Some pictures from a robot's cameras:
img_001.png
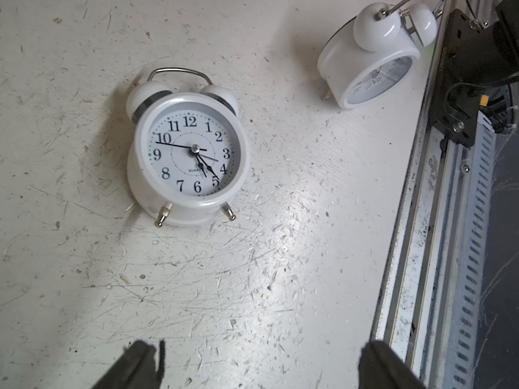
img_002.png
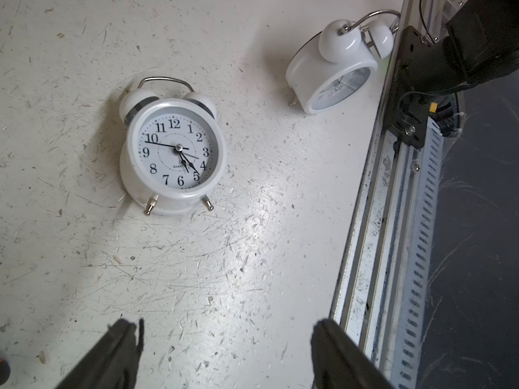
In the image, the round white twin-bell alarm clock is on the left.
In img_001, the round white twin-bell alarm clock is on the right.
